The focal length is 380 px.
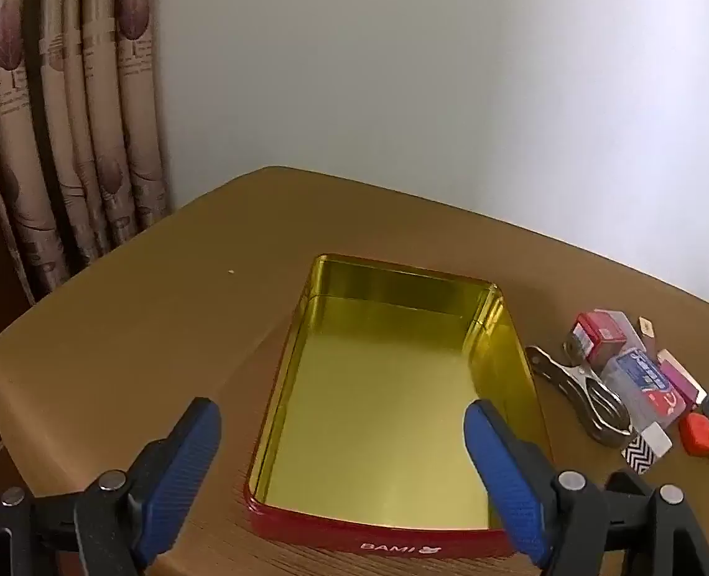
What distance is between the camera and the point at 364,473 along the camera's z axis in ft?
0.799

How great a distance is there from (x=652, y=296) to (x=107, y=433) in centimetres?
70.2

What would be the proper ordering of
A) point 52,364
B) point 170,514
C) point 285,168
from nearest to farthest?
point 170,514 < point 52,364 < point 285,168

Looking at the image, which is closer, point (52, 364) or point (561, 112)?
point (52, 364)

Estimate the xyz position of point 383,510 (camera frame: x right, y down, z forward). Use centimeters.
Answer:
(2.0, 14.8, 22.4)

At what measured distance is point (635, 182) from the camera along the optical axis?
0.456 meters

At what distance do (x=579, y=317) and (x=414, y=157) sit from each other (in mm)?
376

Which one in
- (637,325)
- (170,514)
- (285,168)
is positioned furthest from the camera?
(285,168)

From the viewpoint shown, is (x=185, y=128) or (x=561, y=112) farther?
(x=185, y=128)

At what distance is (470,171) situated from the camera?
0.571 metres

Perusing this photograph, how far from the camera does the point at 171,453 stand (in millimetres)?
81

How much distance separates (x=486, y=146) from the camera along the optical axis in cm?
53.7

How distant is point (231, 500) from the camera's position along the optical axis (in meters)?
0.215

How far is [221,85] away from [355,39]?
301 mm

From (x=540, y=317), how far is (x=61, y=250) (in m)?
0.871

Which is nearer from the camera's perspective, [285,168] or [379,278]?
[379,278]

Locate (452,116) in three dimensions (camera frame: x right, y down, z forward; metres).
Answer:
(0.152, -0.263, 0.535)

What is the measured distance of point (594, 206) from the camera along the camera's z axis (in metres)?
0.507

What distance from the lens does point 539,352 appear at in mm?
337

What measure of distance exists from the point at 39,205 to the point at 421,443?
2.541 feet

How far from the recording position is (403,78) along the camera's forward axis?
1.741 feet

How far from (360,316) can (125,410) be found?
22.9 cm

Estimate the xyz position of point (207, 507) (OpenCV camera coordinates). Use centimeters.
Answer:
(-9.5, 14.3, 20.7)
